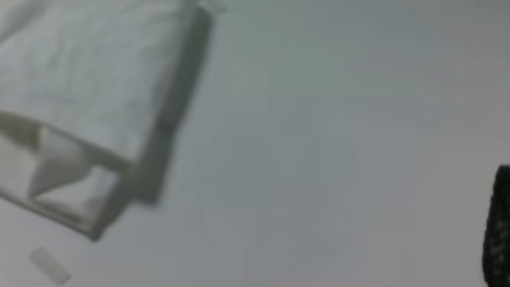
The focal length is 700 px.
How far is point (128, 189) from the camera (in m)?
0.47
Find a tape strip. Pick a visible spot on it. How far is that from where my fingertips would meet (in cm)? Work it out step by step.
Where the fingertips would meet: pixel (218, 226), depth: about 12.0 cm
Tape strip: pixel (50, 265), depth: about 42.0 cm
Ahead = object depth - fingertip depth = 42.0 - 12.0 = 30.0 cm
Right of the fingertips: about -8.9 cm
Down from the fingertips: about 10.0 cm
Straight-line distance = sqrt(ahead^2 + right^2 + down^2) = sqrt(30.0^2 + (-8.9)^2 + 10.0^2) = 32.9 cm
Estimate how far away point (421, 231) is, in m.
0.48
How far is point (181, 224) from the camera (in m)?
0.45
